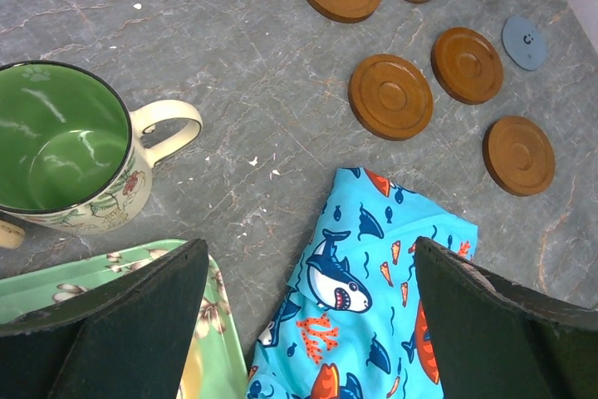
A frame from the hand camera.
Which sits in front relative to the camera, the green-lined mug or the blue-grey coaster near 524,43? The green-lined mug, by the look of it.
Which sits in front relative to the camera, the ringed brown wooden coaster near 465,60 or the blue fish-print cloth? The blue fish-print cloth, by the look of it.
Teleop here, how wide is the orange-brown ringed coaster near 389,96 so I can set the jaws in centimeters? The orange-brown ringed coaster near 389,96: about 10.9 cm.
Depth estimate for the orange-brown ringed coaster near 389,96, please. Answer in centimeters. I'd say 43.2 cm.
